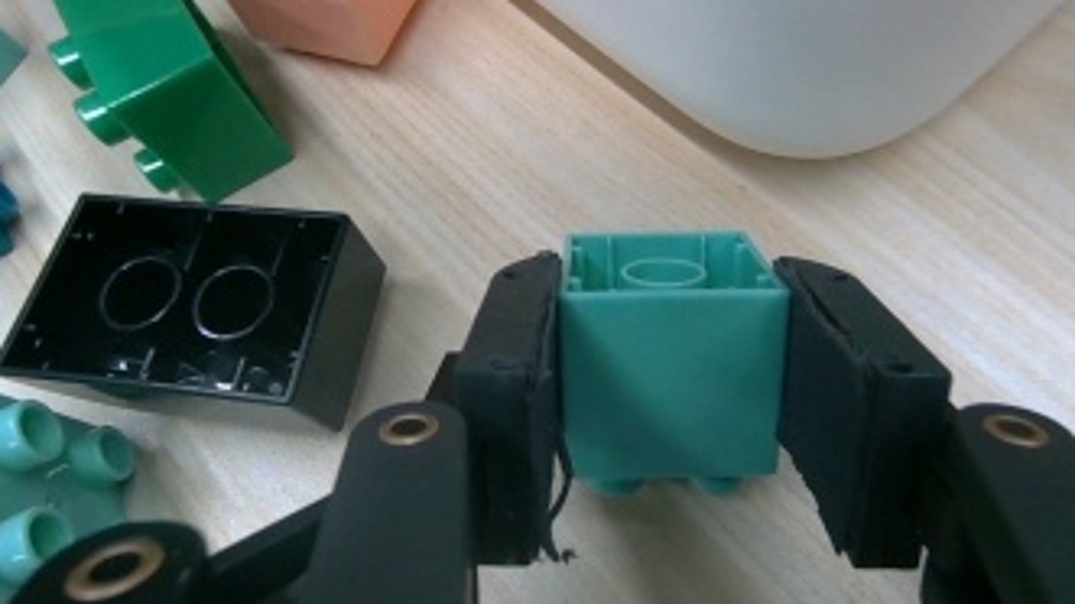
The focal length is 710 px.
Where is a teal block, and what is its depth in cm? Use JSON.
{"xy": [670, 297], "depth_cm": 8.4}
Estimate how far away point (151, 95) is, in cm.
11.9
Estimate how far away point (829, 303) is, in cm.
8.1
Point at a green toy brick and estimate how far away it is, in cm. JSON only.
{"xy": [141, 53], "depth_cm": 12.1}
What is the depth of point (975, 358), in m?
0.122
